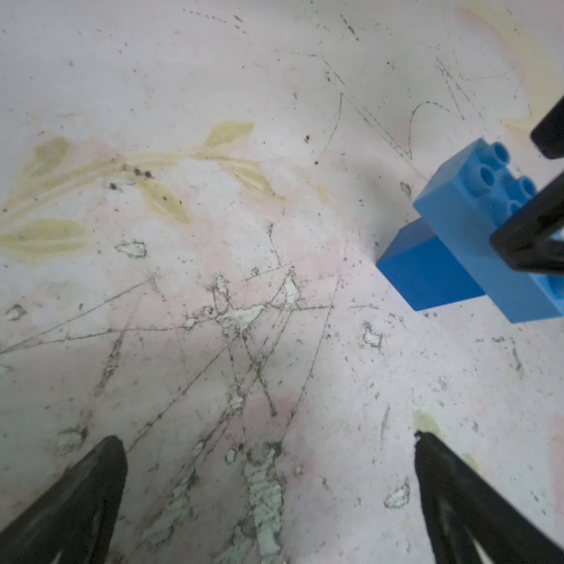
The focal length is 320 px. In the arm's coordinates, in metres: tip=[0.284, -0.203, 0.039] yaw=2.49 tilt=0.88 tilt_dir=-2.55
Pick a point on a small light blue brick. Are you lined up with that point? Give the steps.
Small light blue brick: pixel (474, 194)
Going straight down, the gripper lands at: (245, 442)
Gap right in the picture ≈ 0.065 m
Gap up in the picture ≈ 0.078 m
Picture right, in the arm's axes = (cos(yaw), sin(yaw)) = (cos(2.49), sin(2.49)) = (-0.795, 0.606)
Picture up, in the arm's axes = (-sin(yaw), cos(yaw)) = (-0.606, -0.795)
Move = gap right × picture right + gap up × picture up = 0.065 × (-0.795, 0.606) + 0.078 × (-0.606, -0.795) = (-0.099, -0.023) m
New position = tip + move = (0.284, -0.203) + (-0.099, -0.023) = (0.185, -0.226) m
Distance to move = √((-0.099)² + (-0.023)²) = 0.102 m
Lined up (within 0.02 m)? 0.102 ≥ 0.02, so no
